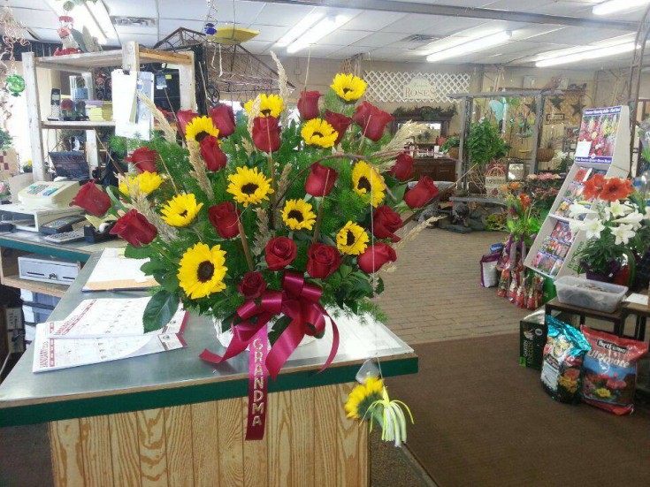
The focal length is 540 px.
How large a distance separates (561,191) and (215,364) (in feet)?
13.1

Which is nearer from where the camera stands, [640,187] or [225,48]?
[640,187]

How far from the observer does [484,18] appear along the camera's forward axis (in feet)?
22.2

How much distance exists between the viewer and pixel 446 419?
2.69 metres

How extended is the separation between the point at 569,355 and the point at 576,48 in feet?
27.8

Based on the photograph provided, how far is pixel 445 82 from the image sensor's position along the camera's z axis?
37.9ft

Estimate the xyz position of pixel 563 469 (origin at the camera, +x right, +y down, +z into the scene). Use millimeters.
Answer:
(1012, 959, 2281)

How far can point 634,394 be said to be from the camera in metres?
2.76

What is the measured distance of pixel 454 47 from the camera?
9430mm

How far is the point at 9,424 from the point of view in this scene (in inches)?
45.7

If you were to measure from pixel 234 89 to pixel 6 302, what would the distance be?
345 centimetres

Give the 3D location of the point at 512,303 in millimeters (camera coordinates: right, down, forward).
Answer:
(1579, 507, 4535)

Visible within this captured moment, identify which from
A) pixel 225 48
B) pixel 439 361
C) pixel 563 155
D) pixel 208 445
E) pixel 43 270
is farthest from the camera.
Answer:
pixel 563 155

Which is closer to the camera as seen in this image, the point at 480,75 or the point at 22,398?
the point at 22,398

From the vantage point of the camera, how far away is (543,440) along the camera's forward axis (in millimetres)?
2490

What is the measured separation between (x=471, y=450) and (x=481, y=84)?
1060cm

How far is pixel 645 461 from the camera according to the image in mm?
2340

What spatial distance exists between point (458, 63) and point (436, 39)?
2.86 m

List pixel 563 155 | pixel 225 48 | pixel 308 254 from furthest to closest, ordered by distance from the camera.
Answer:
pixel 563 155
pixel 225 48
pixel 308 254

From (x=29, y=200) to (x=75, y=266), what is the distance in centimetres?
54

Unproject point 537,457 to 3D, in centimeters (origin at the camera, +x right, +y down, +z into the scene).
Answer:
(93, 94, 237)

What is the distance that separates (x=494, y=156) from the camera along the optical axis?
298 inches

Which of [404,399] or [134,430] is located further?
[404,399]
